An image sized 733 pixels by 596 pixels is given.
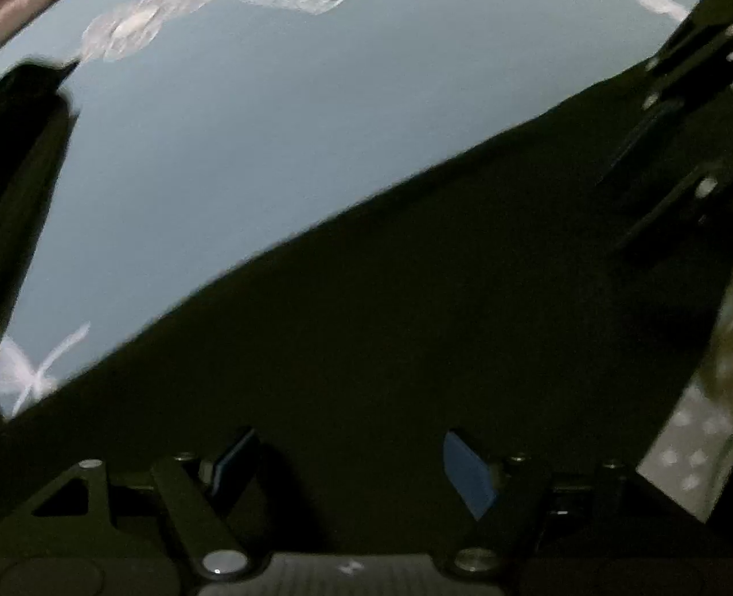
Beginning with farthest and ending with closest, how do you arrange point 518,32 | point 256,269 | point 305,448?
point 518,32, point 256,269, point 305,448

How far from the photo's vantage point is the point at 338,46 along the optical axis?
0.866 ft

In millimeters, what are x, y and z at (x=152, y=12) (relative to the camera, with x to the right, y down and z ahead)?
(-213, -301, 327)

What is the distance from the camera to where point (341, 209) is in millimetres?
208

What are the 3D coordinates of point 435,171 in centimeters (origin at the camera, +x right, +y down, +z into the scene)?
(3.6, -6.6, 21.4)

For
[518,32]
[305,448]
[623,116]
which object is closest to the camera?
[305,448]

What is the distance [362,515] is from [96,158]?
0.882ft

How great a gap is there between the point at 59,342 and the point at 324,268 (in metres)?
0.152

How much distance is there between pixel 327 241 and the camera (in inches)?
7.85

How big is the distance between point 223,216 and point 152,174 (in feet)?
0.207

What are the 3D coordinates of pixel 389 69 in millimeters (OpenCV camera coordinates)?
(16, -149, 250)

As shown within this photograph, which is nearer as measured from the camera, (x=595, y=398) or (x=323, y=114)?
(x=595, y=398)

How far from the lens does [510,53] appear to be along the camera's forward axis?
25.7 cm

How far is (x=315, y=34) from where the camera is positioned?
0.272 meters

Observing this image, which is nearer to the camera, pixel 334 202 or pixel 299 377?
pixel 299 377

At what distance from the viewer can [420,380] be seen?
0.171 meters

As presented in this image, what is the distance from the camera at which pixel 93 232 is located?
21.2 cm

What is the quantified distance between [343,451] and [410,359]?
1.82 inches

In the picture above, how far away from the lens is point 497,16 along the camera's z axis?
10.90 inches

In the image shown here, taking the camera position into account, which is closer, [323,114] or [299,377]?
[299,377]

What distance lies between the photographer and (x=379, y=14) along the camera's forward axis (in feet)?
0.918

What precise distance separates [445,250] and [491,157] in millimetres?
67

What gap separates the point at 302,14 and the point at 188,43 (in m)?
0.094
